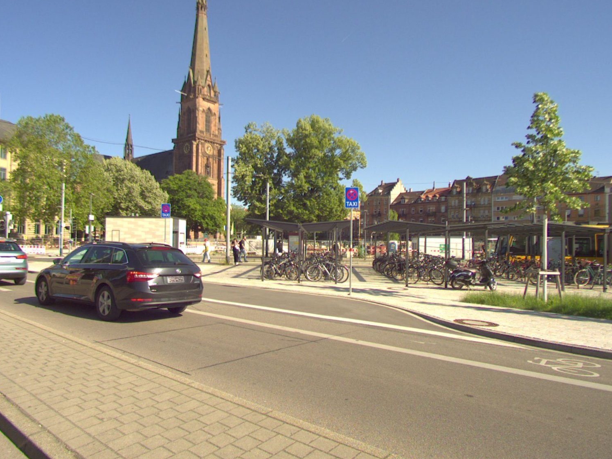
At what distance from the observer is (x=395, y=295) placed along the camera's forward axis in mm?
13462

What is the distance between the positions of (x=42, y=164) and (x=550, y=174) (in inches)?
2607

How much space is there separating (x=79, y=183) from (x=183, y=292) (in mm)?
63088

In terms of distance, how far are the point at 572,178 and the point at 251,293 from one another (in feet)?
30.5

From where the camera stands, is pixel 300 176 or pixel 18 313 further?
pixel 300 176

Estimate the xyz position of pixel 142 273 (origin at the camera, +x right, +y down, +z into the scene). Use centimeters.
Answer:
(-285, 74, 687)

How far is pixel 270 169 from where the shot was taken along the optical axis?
66.3 meters

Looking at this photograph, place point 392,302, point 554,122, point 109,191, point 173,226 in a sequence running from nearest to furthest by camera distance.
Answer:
point 392,302
point 554,122
point 173,226
point 109,191

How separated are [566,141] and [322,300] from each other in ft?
26.5

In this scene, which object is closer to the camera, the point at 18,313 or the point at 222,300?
the point at 18,313

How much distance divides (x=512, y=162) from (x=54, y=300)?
43.5ft

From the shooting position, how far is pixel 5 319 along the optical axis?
6.57 meters

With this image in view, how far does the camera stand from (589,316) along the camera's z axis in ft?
33.1

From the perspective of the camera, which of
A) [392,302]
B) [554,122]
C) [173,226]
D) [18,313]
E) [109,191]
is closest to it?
[18,313]

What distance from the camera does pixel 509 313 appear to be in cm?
1003

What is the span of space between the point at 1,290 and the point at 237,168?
50.0m

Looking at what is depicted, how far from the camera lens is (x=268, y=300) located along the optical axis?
1137cm

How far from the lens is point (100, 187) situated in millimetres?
62564

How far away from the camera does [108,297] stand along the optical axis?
7.21 meters

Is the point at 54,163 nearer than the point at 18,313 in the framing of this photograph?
No

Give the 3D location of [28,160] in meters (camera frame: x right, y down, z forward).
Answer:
(-40.50, -9.78, 56.42)

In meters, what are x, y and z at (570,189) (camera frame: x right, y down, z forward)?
(7.48, -1.11, 12.30)

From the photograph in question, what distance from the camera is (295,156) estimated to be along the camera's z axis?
65.4 metres
